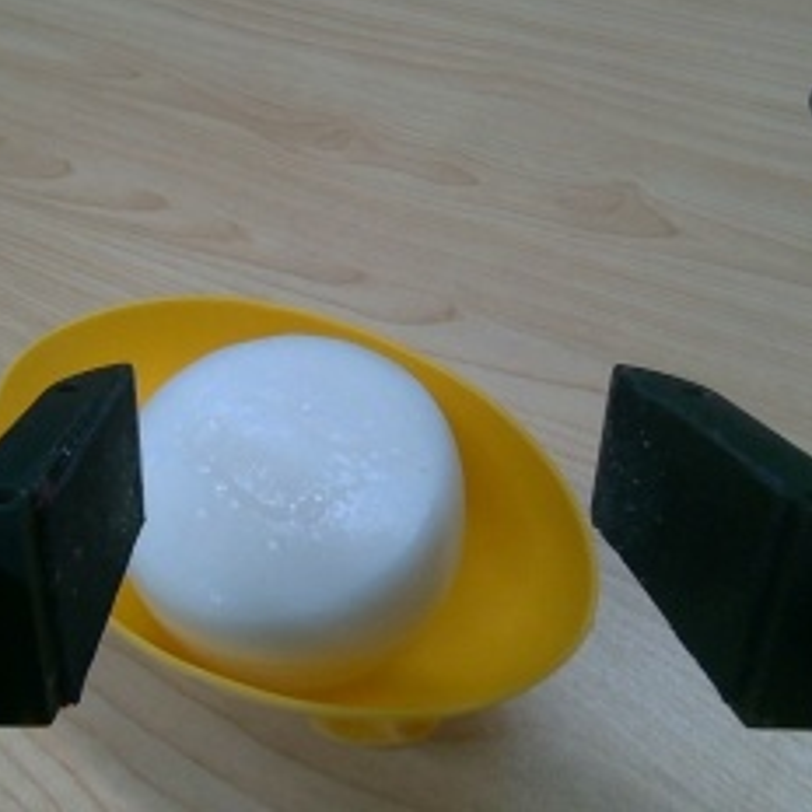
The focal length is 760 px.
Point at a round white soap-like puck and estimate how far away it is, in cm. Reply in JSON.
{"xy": [299, 544], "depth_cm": 12.7}
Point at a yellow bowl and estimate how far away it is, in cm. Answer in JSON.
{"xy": [505, 628], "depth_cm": 13.3}
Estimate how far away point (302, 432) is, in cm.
14.0
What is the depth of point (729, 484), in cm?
7.7
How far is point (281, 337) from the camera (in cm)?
15.7
